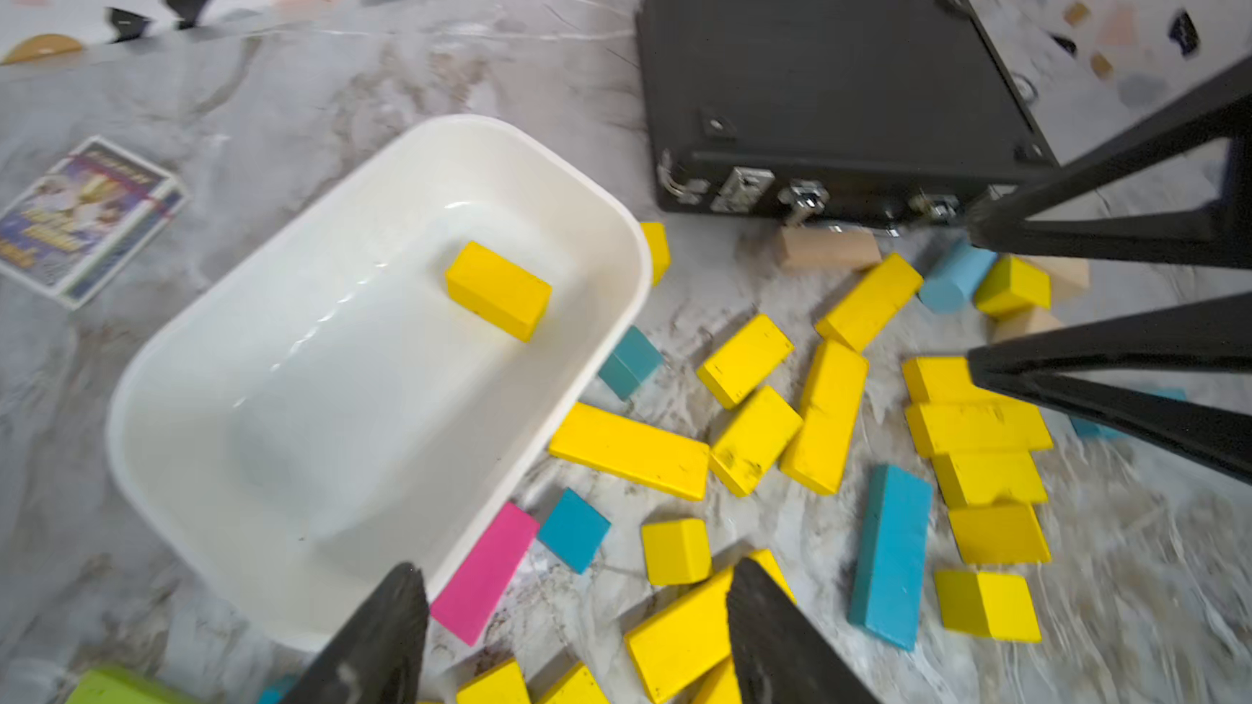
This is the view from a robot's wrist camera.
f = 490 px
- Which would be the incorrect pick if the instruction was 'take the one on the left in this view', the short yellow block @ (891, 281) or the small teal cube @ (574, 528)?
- the short yellow block
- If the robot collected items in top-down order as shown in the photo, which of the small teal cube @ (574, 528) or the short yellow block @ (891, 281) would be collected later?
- the small teal cube
